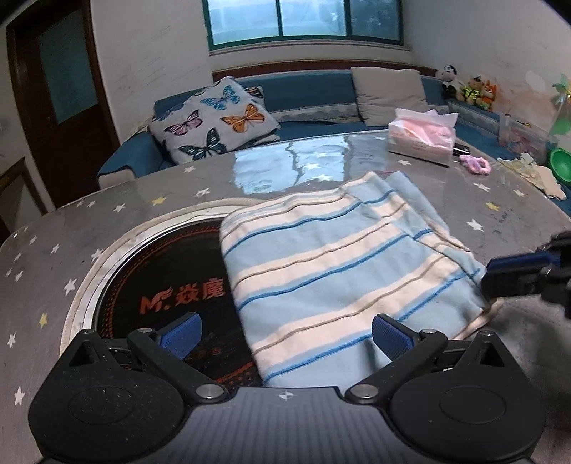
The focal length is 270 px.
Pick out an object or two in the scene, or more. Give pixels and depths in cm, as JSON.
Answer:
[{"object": "star-patterned table", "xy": [107, 221], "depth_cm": 35.3}, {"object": "round black cooktop inset", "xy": [168, 286], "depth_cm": 24.8}]

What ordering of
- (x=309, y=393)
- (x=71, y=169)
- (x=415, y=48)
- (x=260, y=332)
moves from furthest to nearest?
(x=415, y=48), (x=71, y=169), (x=260, y=332), (x=309, y=393)

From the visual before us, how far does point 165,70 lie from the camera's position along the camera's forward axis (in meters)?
1.37

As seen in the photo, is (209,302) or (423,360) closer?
(423,360)

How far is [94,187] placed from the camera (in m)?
1.81

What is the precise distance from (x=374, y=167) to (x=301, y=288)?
27.8 centimetres

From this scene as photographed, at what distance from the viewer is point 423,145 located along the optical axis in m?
0.39

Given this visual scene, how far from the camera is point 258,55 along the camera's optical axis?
1.82 metres

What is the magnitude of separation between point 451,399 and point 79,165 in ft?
8.29

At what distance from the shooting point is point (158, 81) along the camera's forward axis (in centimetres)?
139.8

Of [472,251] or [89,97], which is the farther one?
[89,97]

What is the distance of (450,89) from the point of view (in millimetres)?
1619

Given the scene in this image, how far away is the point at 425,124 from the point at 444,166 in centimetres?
8.1

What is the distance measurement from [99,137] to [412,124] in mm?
2200

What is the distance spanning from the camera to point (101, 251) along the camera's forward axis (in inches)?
11.68

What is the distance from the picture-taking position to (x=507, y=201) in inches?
11.96

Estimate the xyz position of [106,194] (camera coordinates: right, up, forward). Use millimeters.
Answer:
(-362, 114, 434)

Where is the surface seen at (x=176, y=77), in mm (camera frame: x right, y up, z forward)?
(-765, 1194, 1429)
